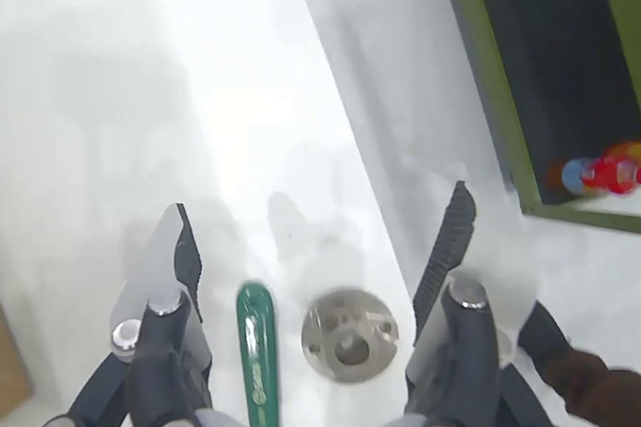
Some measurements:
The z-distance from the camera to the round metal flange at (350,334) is 19.6cm.
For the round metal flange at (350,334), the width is 5.5cm.
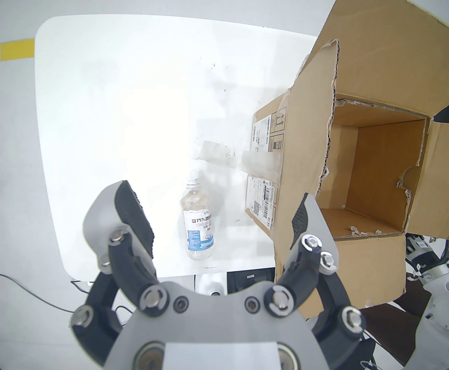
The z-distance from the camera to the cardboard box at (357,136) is 43.2cm.
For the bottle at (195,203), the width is 5.8cm.
